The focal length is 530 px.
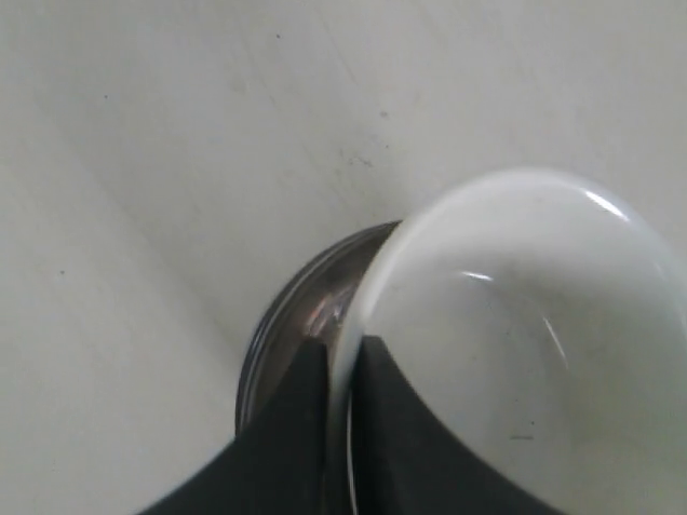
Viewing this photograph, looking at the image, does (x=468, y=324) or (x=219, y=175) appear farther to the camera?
(x=219, y=175)

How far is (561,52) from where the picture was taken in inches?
11.63

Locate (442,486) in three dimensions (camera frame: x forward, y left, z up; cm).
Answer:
(6.6, -1.2, -2.7)

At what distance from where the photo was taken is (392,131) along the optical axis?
0.267 m

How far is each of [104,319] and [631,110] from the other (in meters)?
0.296

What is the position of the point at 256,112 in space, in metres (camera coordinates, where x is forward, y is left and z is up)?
(0.251, 0.041, 0.069)

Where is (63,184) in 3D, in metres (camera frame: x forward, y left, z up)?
(0.229, 0.120, 0.032)

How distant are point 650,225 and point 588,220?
18.5 centimetres

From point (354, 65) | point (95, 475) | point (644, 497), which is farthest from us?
point (354, 65)

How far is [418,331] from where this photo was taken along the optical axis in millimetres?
155

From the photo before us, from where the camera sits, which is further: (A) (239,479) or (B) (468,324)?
(B) (468,324)

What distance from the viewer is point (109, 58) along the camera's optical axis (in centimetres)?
23.8

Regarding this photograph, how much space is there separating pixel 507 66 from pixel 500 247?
173mm

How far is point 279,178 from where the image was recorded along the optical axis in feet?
0.821

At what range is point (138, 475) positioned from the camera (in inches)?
8.83

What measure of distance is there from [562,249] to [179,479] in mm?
178

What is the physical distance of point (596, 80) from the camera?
0.299 m

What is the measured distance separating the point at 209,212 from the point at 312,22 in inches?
4.32

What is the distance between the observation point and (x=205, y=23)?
0.820ft

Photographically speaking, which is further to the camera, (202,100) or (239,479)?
(202,100)

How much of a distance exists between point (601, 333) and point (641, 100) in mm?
209

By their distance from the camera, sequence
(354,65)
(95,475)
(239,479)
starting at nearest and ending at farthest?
(239,479)
(95,475)
(354,65)

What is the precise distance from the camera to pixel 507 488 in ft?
0.216
